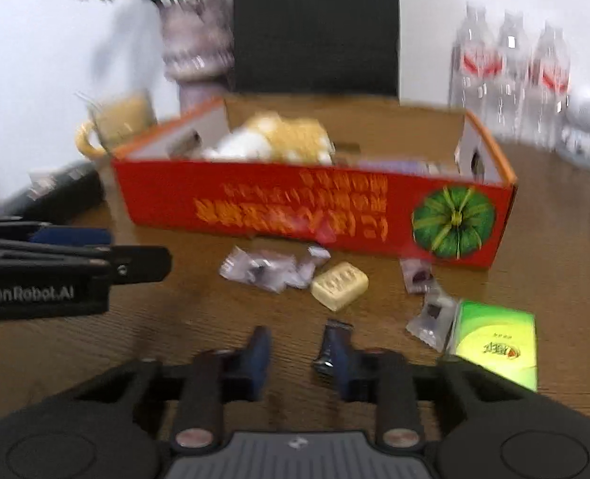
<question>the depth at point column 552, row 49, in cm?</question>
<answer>39.5</answer>
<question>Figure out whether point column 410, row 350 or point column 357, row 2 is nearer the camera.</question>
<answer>point column 410, row 350</answer>
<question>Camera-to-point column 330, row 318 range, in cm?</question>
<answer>21.4</answer>
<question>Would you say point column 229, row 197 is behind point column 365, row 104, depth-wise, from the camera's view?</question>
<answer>nope</answer>
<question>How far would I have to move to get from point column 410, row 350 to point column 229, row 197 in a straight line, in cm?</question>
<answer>17.2</answer>
